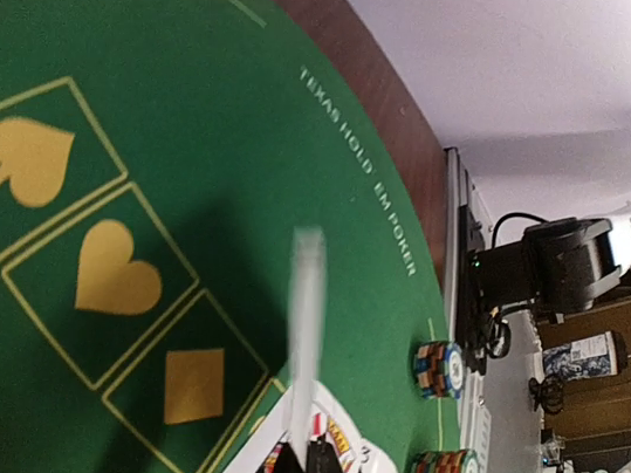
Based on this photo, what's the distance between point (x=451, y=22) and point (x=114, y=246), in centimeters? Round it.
46 cm
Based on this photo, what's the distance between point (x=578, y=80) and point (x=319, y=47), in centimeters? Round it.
37 cm
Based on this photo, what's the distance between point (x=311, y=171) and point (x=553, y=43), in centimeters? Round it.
40 cm
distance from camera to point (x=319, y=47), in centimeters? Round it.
27 cm
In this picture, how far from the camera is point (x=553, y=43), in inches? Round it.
15 in
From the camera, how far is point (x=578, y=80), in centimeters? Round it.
41 cm
